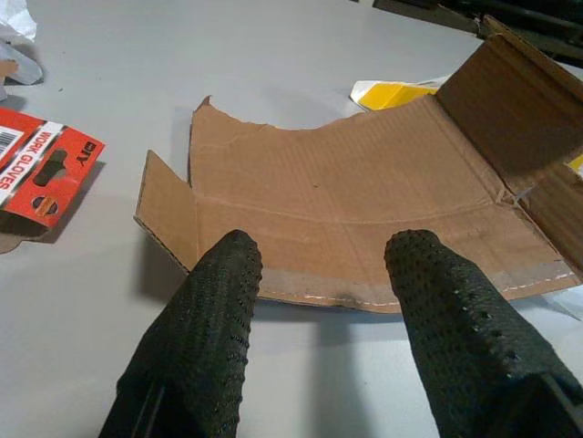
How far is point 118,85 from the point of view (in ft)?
0.74

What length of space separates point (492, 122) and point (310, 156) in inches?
3.98

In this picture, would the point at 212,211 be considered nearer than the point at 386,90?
Yes

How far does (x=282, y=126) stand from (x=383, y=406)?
0.17m

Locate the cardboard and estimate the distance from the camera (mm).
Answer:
(364, 201), 192 mm

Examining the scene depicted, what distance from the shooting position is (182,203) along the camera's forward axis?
0.461ft

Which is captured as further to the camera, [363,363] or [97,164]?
[97,164]

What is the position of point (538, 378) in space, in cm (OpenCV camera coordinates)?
(3.8, 2.4, 5.6)

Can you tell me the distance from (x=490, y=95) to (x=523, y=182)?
0.06 m

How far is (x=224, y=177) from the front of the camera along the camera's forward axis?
0.594 feet

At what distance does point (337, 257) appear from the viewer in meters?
0.16

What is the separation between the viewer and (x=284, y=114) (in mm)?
250

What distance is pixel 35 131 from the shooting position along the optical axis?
0.501 feet

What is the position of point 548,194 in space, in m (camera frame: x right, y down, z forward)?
(0.118, -0.011, 0.168)

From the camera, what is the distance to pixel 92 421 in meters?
0.10

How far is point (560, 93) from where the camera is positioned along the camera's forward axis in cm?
16.9

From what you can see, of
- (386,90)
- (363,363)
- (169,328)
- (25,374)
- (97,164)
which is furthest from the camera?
(386,90)

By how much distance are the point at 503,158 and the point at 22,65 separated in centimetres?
25.9
